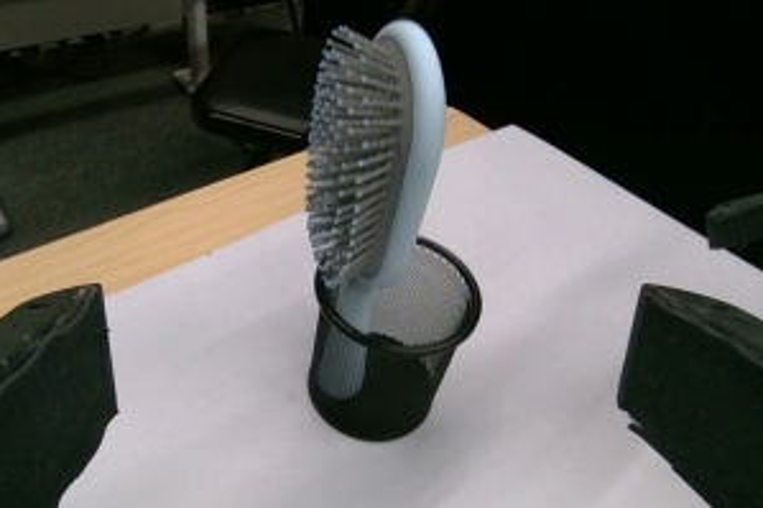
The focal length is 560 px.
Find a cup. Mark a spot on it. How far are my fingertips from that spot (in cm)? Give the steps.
Where the fingertips would meet: pixel (380, 316), depth ≈ 11.2 cm
Cup: pixel (427, 310), depth ≈ 34.8 cm
Ahead = object depth − fingertip depth = 34.8 − 11.2 = 23.6 cm
Right of the fingertips ≈ 5.1 cm
Down from the fingertips ≈ 0.0 cm
Distance = √(ahead² + right² + down²) = √(23.6² + 5.1² + 0.0²) = 24.1 cm
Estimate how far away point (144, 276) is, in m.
0.440
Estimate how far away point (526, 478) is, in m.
0.339
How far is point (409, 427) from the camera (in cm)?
34.4
